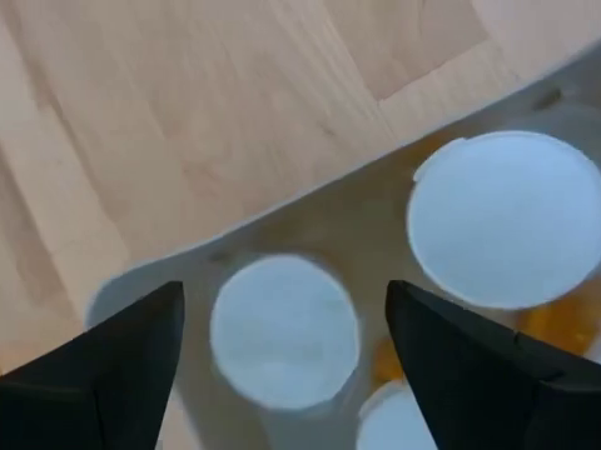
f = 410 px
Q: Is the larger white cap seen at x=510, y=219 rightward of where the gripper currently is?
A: yes
